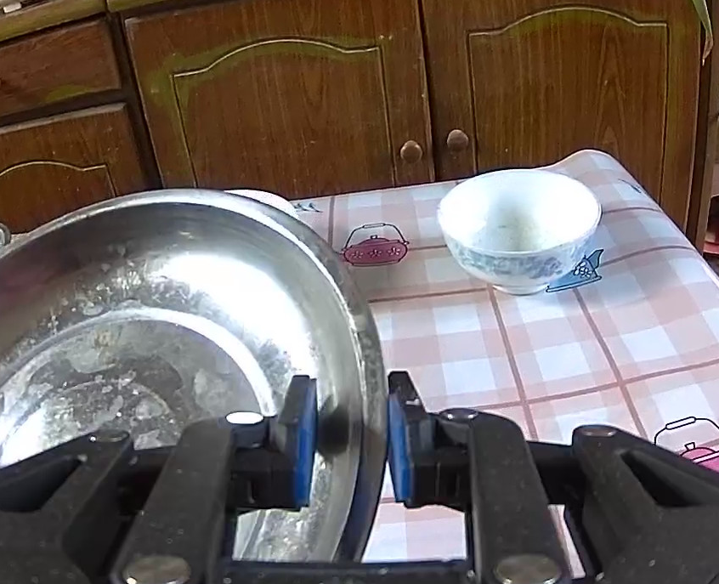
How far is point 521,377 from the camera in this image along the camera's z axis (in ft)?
1.383

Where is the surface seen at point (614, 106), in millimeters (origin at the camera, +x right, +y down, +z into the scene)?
(333, -234, 751)

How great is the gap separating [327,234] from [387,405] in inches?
19.21

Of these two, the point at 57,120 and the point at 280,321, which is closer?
the point at 280,321

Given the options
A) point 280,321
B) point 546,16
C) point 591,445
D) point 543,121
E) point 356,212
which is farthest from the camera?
point 543,121

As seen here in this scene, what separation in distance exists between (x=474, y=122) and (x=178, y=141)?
1.275 ft

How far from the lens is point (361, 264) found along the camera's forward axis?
56.1cm

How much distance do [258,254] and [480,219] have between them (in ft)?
1.206

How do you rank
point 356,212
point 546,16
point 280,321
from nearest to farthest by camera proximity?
1. point 280,321
2. point 356,212
3. point 546,16

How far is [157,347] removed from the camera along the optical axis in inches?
7.64

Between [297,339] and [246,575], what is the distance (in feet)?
0.382

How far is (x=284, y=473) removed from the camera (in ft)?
0.318

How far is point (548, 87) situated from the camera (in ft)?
2.438

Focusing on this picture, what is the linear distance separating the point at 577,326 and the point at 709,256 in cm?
74.2

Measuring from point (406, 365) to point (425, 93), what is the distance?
429 millimetres

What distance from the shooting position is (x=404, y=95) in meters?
0.757

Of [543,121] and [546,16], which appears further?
[543,121]

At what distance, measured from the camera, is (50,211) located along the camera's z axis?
2.860ft

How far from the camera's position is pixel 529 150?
791 millimetres

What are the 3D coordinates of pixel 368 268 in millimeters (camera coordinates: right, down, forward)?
(8, -21, 557)

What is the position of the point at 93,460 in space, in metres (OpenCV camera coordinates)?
(-0.037, 0.024, 0.081)

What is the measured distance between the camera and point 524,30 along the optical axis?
70.4cm

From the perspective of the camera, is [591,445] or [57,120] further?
[57,120]
